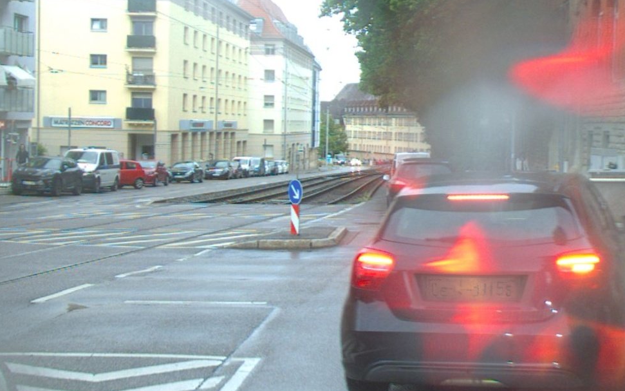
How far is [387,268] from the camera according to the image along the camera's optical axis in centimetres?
597

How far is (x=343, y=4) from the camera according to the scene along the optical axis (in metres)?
54.7

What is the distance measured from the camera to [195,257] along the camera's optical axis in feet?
53.1

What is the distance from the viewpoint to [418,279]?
19.4 ft

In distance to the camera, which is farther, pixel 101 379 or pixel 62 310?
pixel 62 310

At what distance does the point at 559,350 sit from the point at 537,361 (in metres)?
0.14

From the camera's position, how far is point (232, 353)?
862 centimetres

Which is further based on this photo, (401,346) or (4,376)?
(4,376)

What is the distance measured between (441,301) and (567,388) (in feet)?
2.71

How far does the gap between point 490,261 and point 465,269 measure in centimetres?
16

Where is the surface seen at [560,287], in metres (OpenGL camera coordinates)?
(1.38, -0.49, -5.70)

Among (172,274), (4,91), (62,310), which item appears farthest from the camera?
(4,91)

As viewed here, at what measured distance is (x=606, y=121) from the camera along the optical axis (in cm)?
3100

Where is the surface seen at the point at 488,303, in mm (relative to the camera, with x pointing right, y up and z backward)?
(989, -575, -5788)

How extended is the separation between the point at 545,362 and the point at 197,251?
12072 millimetres

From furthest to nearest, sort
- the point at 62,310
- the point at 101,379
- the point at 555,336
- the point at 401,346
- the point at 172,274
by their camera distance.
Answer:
the point at 172,274 → the point at 62,310 → the point at 101,379 → the point at 401,346 → the point at 555,336

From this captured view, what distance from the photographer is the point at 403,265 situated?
600cm

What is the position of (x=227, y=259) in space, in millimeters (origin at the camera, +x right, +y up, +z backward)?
(-1293, -926, -16135)

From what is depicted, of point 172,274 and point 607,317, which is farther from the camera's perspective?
point 172,274

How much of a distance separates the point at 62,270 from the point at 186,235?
563cm

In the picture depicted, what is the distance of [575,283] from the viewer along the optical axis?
18.7 feet

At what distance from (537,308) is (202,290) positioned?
7288 millimetres

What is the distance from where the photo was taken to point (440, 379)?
579cm
